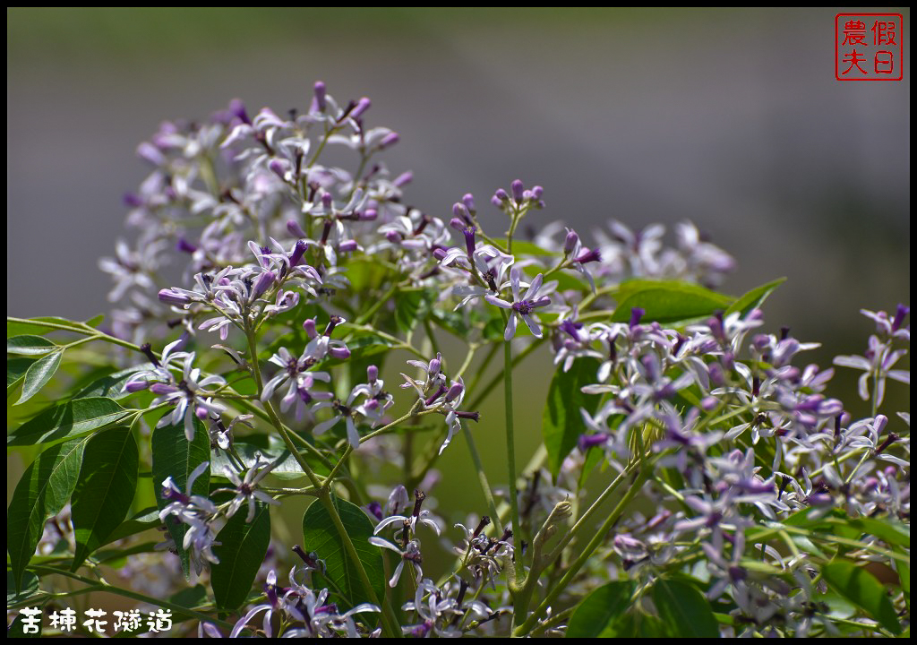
[request] So how far away from us is the purple flower near (521, 305) in this picture? Reply in plain English.
[reply] Approximately 0.351 m.
[request] distance the purple flower near (521, 305) and the green leaf near (180, 470)
Reply in plain English.
[reply] It comes to 0.102 m.
[request] Along whichever side is longest, how long is the green leaf near (180, 470)? Reply in plain English.
[reply] Roughly 0.044 m at its longest.
[request] gripper aperture needed for the purple flower near (521, 305)? Reply in plain English.
[reply] I'd estimate 0.019 m.
